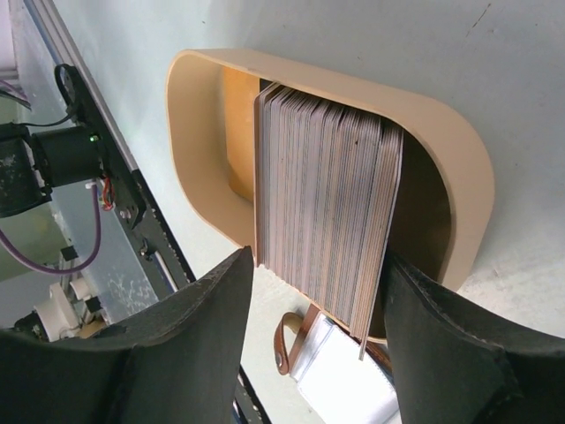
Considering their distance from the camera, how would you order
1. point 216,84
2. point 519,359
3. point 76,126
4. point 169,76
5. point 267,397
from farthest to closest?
point 76,126 → point 267,397 → point 216,84 → point 169,76 → point 519,359

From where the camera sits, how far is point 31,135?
419 millimetres

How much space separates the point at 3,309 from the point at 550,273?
7.293 ft

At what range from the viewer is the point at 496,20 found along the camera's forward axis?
125 mm

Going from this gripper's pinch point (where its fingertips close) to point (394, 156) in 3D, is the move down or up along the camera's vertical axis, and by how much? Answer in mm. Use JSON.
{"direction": "up", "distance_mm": 34}

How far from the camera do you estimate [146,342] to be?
65 millimetres

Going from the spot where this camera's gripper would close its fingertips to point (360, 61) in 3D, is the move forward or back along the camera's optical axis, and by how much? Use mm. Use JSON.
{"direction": "forward", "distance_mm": 24}

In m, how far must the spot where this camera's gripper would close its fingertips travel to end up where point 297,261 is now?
0.027

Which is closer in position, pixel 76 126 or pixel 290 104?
pixel 290 104

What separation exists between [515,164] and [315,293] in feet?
0.323

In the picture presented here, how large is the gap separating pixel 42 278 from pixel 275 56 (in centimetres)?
218.8

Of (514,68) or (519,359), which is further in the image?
(514,68)

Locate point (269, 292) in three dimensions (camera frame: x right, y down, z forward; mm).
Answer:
(-9, 64, 303)

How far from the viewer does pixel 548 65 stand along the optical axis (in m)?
0.117

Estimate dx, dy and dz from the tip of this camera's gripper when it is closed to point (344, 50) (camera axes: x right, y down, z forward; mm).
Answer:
(17, -93, 29)

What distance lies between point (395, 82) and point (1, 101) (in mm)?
876

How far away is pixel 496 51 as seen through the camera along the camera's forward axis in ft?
0.421

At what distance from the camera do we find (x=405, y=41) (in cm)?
15.4

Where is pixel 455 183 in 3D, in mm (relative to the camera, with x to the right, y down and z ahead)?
(54, -9, 114)

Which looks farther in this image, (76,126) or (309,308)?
(76,126)

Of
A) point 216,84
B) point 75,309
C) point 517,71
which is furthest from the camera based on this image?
point 75,309

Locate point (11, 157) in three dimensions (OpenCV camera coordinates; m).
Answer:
(-0.259, -0.052, 0.390)

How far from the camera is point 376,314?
15.2 centimetres

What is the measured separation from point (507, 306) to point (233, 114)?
0.182 meters

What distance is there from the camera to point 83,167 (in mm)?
448

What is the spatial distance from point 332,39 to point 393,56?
0.118 feet

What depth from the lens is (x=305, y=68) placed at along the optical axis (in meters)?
0.177
